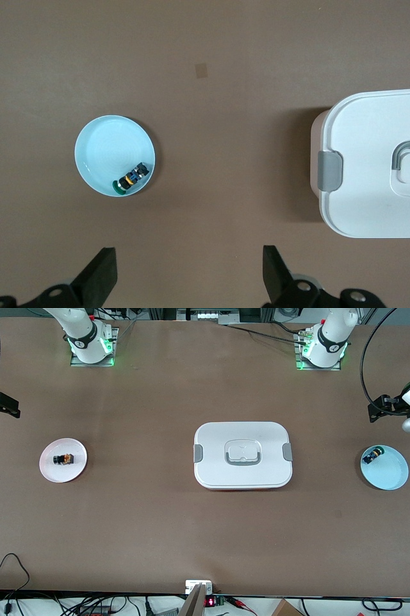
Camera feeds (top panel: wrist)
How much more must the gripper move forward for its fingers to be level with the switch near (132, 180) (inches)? 15 inches
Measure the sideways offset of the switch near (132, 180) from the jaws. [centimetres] Left: 15 centimetres
